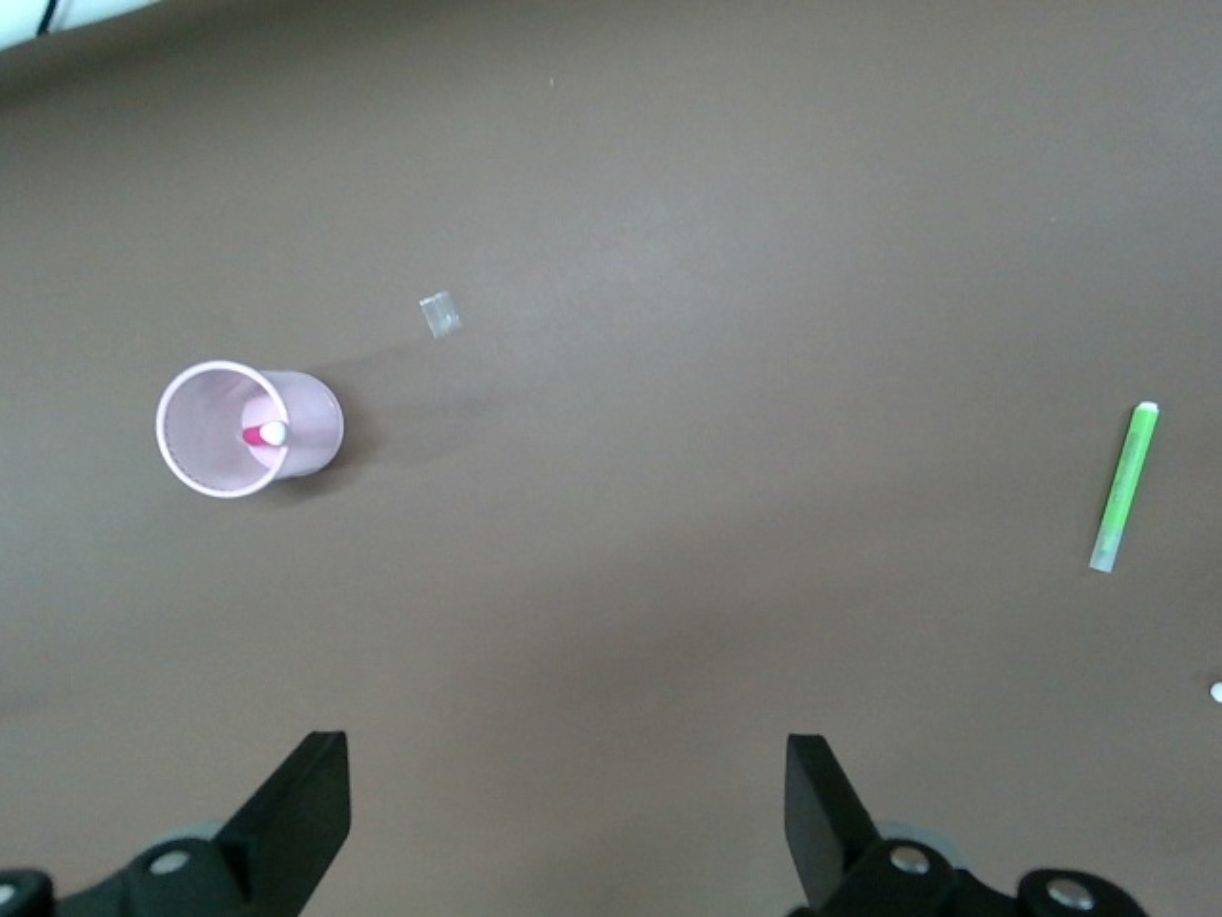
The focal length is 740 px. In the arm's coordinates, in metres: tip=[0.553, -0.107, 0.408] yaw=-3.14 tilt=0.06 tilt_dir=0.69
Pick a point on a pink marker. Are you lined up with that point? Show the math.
Pink marker: at (273, 434)
Spot straight below the gripper: (628, 479)
Gap right in the image ≈ -0.216 m
Gap up in the image ≈ 0.048 m
Image right, in the arm's axes = (cos(yaw), sin(yaw)) = (cos(-3.14), sin(-3.14)) = (-1.000, -0.002)
Image up, in the arm's axes = (-sin(yaw), cos(yaw)) = (0.002, -1.000)
Move = gap right × image right + gap up × image up = -0.216 × (-1.000, -0.002) + 0.048 × (0.002, -1.000) = (0.216, -0.048) m
New position = tip + move = (0.553, -0.107) + (0.216, -0.048) = (0.769, -0.155) m
Length of the move = √(0.216² + (-0.048)²) = 0.221 m
Lined up (within 0.02 m)? 0.221 ≥ 0.02, so no
